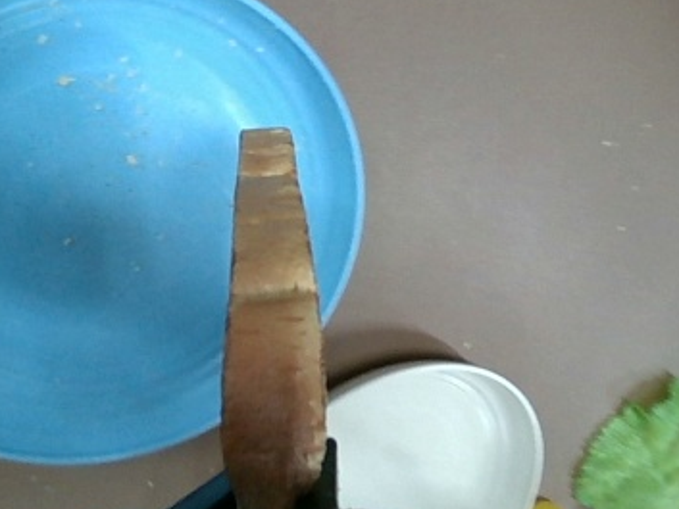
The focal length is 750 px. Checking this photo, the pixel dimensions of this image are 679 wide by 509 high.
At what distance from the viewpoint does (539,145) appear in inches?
15.30

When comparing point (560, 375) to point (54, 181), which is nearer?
point (54, 181)

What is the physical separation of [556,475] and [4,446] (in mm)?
368

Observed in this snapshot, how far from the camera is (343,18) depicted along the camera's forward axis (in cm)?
30.9

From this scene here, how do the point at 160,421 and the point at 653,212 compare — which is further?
the point at 653,212

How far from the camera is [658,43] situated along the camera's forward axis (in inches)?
15.64

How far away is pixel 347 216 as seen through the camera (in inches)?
12.19

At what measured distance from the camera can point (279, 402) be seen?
125mm

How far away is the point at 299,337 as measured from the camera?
0.131 m

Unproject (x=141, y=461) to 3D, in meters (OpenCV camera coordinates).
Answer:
(-0.092, 0.096, 0.352)

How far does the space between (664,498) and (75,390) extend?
1.556ft

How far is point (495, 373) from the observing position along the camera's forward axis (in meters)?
0.447

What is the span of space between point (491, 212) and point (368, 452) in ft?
0.479

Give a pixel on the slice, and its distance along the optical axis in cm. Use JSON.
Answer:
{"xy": [274, 308], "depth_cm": 13.5}

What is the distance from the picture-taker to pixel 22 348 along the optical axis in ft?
0.938

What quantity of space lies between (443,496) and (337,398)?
13.5 cm

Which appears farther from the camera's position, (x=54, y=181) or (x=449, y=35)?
(x=449, y=35)

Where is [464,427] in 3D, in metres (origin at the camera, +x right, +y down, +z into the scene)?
(0.073, 0.100, 0.443)
